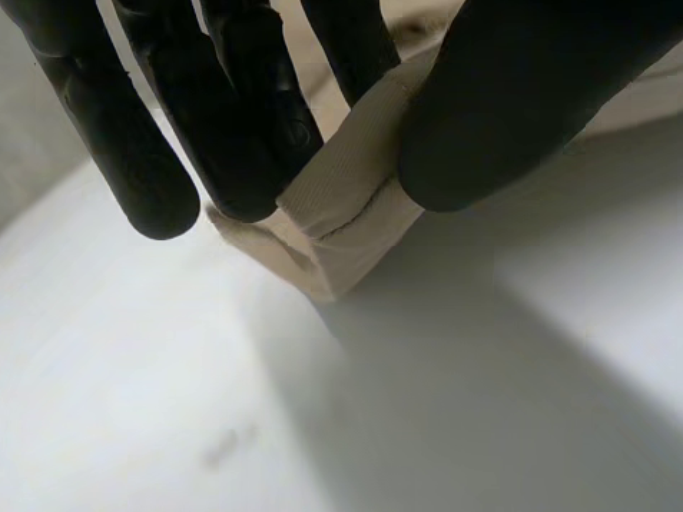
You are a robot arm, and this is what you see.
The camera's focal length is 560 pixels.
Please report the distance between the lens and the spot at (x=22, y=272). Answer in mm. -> 523 mm
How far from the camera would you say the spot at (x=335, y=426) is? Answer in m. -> 0.205 m
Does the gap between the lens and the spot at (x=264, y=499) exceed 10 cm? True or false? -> true
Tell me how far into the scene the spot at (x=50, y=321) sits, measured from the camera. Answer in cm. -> 40.2 cm
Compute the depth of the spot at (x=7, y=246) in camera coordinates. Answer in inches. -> 24.5 in
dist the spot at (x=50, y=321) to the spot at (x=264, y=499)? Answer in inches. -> 10.9 in
